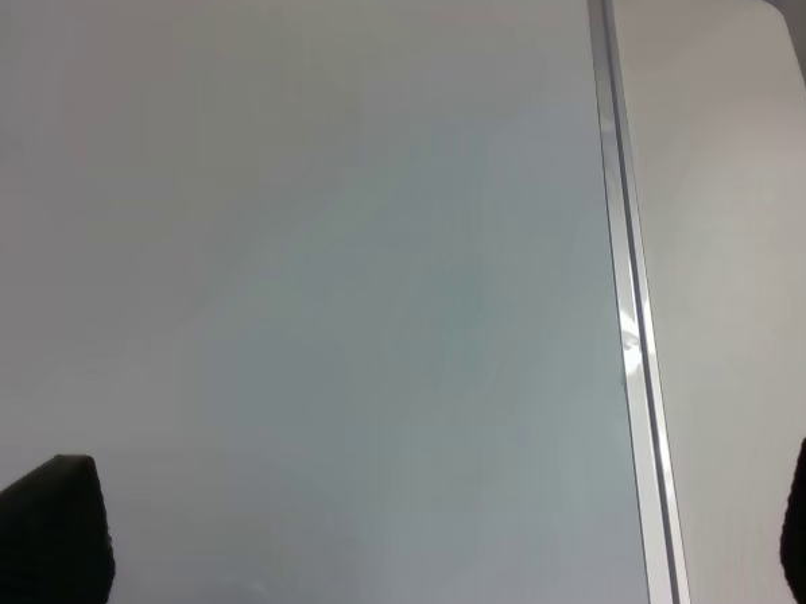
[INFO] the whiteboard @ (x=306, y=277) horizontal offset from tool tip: Left 6.2 centimeters
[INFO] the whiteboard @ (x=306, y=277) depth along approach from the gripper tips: 32.4 centimeters
